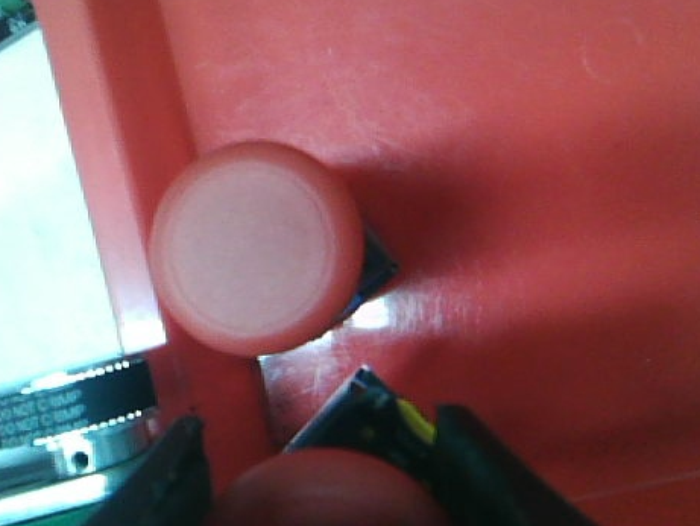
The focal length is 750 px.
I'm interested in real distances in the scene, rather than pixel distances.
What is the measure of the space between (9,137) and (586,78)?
167mm

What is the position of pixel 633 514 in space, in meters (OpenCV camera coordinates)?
(0.069, 0.061, 0.186)

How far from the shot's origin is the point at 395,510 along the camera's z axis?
0.094 metres

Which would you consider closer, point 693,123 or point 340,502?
point 340,502

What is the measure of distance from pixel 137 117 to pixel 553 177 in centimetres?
10.9

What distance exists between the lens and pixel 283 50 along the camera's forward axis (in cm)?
20.8

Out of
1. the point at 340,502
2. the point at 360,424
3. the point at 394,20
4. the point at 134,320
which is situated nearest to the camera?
the point at 340,502

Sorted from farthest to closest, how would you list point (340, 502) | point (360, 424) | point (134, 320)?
1. point (134, 320)
2. point (360, 424)
3. point (340, 502)

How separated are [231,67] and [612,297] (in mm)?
120

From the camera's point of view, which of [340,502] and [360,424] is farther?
[360,424]

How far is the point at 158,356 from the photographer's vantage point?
0.177 m

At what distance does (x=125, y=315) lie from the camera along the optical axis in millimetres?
181

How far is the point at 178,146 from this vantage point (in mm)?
205

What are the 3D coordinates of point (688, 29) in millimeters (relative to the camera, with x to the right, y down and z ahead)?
(85, -59, 195)

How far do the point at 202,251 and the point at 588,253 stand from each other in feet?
0.358

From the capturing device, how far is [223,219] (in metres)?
0.131

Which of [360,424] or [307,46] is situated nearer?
[360,424]

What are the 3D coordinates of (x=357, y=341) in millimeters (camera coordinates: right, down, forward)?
(2, 21, 204)

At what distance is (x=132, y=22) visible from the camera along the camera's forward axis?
0.661 feet

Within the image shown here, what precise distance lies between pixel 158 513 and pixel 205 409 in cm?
10.4

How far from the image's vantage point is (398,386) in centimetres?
20.2

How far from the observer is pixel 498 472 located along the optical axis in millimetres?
92

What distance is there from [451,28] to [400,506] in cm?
14.4
